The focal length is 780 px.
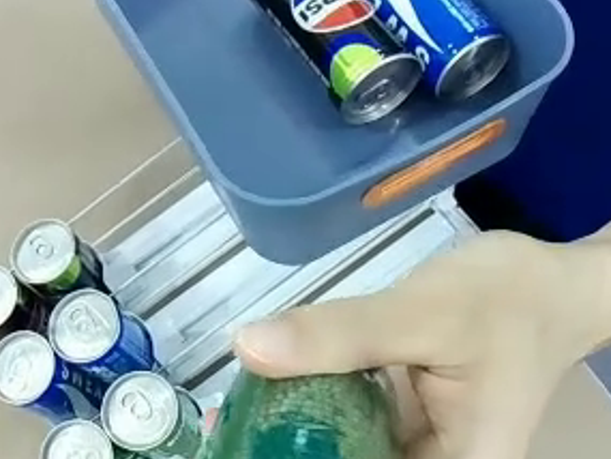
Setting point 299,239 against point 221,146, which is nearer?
point 299,239

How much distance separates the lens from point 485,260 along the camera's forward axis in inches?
10.25

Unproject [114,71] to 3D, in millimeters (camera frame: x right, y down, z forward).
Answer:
(-190, -163, 759)

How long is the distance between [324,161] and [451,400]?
0.656 feet

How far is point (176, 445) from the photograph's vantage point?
1.660 ft

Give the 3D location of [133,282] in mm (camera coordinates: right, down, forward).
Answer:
(-149, 44, 662)

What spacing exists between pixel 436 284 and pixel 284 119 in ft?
0.696

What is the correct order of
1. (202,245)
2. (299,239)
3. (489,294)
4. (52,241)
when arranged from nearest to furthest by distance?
(489,294)
(299,239)
(52,241)
(202,245)

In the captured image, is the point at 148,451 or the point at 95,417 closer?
the point at 148,451

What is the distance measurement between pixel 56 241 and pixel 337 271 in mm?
233

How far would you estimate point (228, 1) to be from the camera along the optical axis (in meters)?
0.477

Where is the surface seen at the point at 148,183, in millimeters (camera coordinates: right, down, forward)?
(-143, -44, 703)

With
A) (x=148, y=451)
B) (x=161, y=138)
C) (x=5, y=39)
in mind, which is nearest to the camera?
(x=148, y=451)

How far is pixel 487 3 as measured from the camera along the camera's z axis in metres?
0.419

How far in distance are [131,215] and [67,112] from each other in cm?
15.5

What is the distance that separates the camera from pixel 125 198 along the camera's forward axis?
0.702 meters

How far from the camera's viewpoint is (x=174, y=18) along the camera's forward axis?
47.3 cm

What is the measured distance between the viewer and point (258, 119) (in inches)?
17.26

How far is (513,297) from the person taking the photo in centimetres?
25.8

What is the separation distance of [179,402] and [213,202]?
23.9cm

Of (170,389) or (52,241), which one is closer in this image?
(170,389)

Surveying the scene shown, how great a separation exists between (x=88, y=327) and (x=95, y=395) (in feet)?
0.288

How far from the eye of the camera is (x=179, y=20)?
471 millimetres
